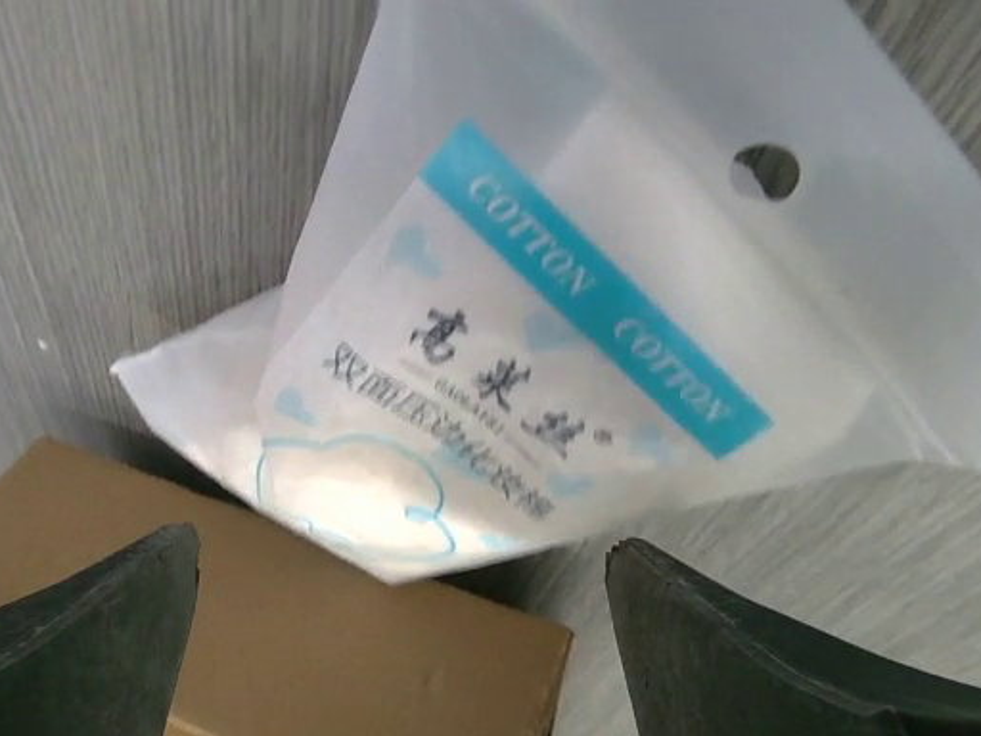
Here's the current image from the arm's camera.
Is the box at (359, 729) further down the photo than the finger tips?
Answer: yes
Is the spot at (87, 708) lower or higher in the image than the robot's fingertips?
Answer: lower
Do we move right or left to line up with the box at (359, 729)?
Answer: left
